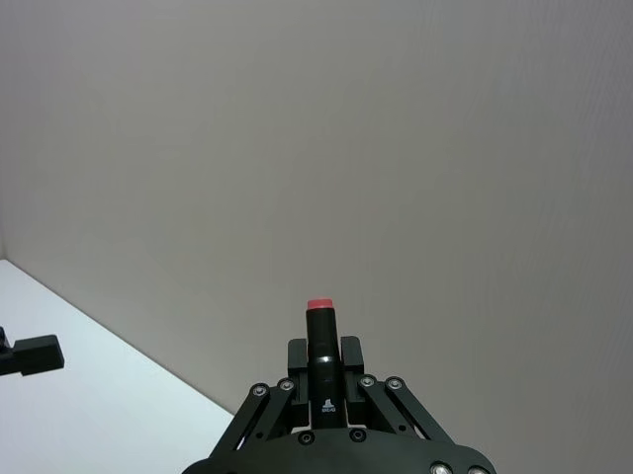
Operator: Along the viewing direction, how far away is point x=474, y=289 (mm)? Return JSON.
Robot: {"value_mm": 245}
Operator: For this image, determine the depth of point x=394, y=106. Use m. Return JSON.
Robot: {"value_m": 0.251}
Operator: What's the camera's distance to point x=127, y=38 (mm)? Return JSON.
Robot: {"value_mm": 395}
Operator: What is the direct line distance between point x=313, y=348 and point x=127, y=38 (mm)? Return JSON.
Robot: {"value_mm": 398}
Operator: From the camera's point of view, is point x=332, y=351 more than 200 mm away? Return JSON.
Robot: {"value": false}
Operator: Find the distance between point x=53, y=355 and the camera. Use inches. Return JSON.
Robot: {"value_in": 7.8}
